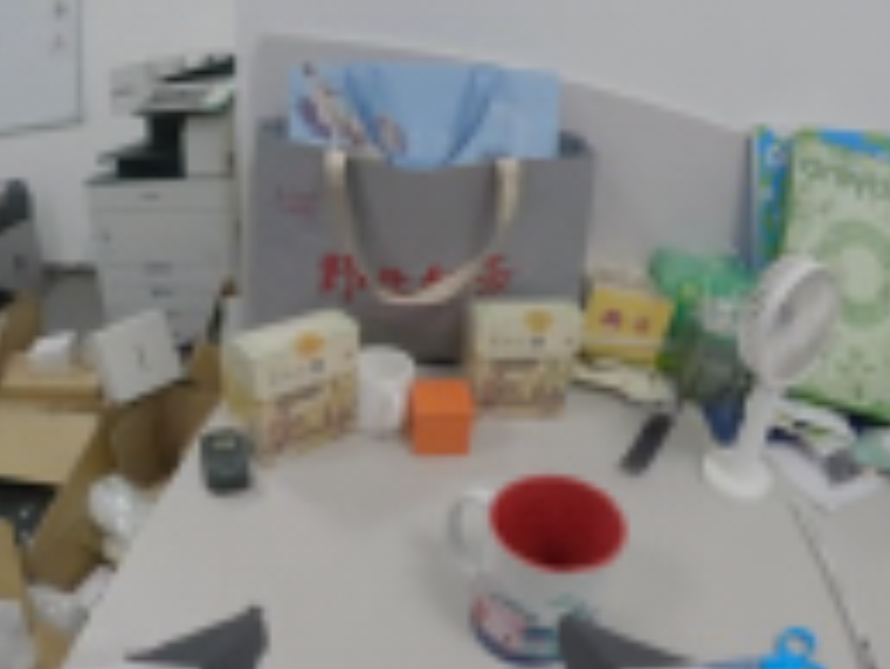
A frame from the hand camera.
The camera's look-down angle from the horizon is 26°.
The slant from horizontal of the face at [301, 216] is 90°.
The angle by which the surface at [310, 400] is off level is 88°.
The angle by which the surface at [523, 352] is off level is 90°.
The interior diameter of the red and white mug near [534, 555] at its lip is 8 centimeters.
